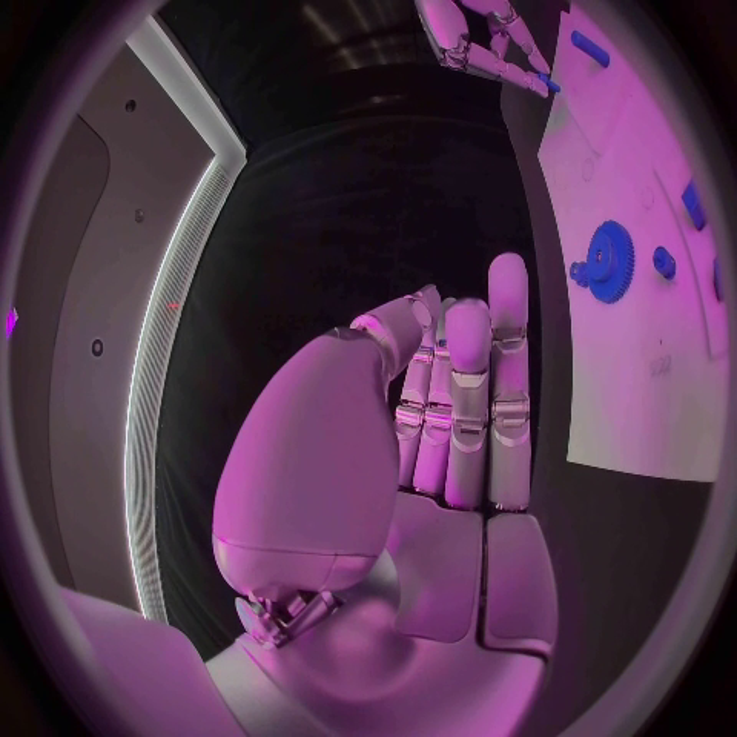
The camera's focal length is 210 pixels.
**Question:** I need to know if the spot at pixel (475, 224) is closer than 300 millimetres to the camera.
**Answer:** nope

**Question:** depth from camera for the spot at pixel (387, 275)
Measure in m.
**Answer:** The camera is 0.595 metres from the spot at pixel (387, 275).

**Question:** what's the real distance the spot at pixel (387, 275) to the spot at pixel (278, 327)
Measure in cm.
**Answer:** Around 39.7 centimetres, point to point.

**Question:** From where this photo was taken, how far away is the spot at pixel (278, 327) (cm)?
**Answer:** It's 68.9 centimetres away.

